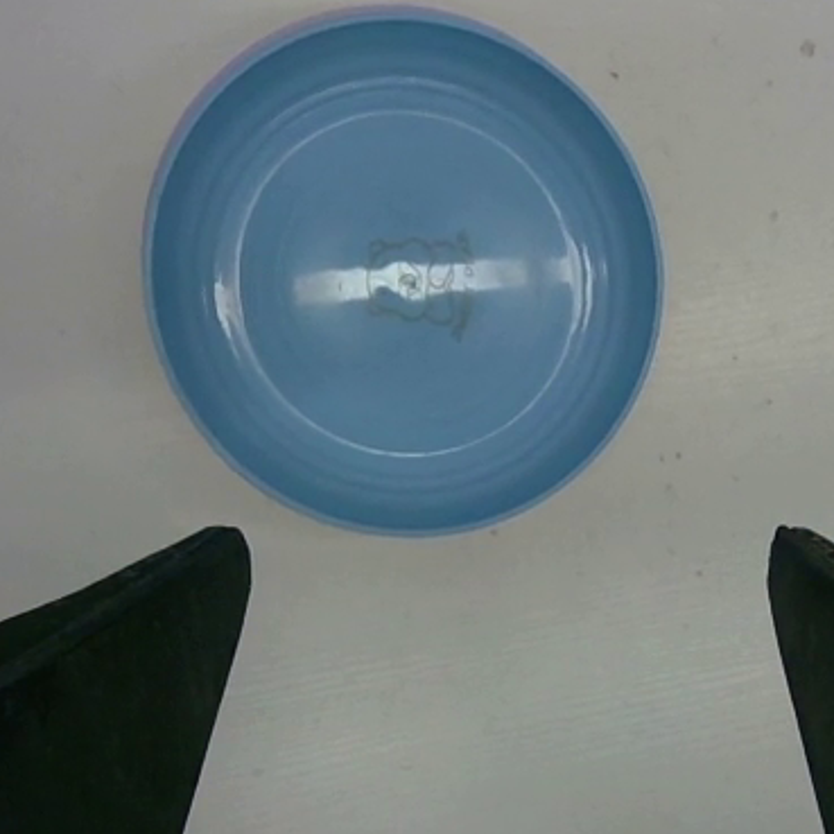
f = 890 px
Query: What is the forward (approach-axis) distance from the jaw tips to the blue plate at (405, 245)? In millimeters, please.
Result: roughly 224 millimeters
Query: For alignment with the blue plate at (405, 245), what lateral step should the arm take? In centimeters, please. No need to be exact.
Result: 5 centimeters left
